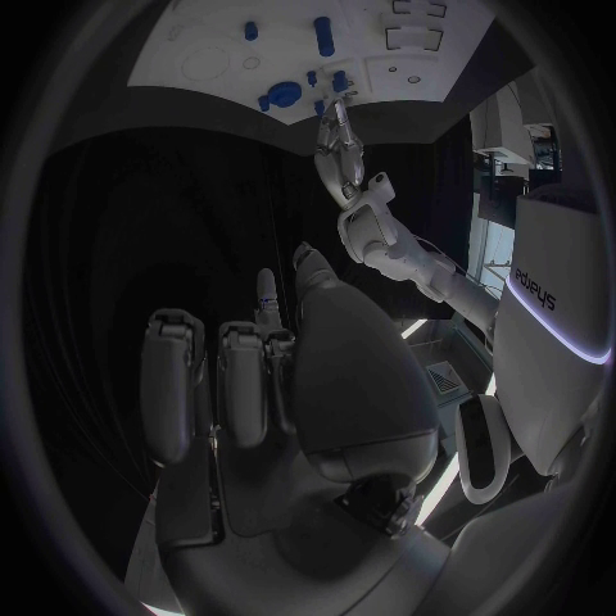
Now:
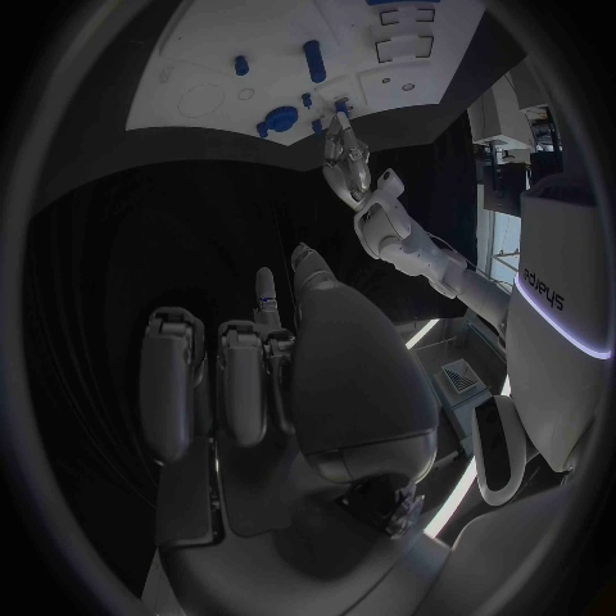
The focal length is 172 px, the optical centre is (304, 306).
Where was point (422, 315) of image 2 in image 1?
[410, 314]
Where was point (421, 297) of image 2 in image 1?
[409, 297]
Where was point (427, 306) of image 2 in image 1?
[415, 306]
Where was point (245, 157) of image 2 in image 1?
[244, 132]
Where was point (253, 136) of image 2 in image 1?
[254, 109]
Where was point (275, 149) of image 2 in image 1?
[275, 127]
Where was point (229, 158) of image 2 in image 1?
[227, 131]
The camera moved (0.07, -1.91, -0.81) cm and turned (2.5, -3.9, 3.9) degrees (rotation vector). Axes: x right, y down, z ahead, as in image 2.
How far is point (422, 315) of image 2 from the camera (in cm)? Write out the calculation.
Match in image 1: (410, 314)
Lens distortion: too large to triangulate
Depth by eye ≈ 133.3 cm
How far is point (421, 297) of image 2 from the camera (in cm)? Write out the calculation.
Match in image 1: (409, 297)
Lens distortion: too large to triangulate
Depth by eye ≈ 124.3 cm
